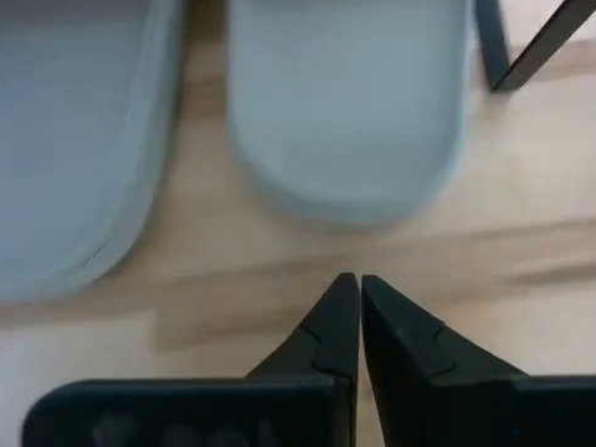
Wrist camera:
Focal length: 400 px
[INFO] the spot at (513, 209) camera range: 5.6 inches
[INFO] camera-to-grey slides at (344, 113) distance: 5.1 inches
[INFO] the spot at (451, 62) distance from lens: 5.1 inches
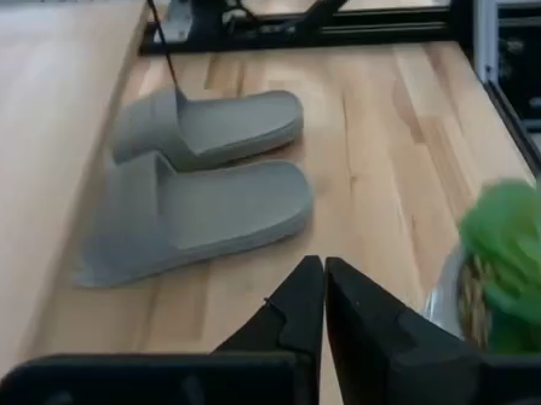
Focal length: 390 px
[INFO] the table at (369, 165) camera range: 16.5 inches
[INFO] camera-to-spot at (448, 139) distance: 17.3 inches
[INFO] the spot at (461, 132) distance from lens: 17.5 inches
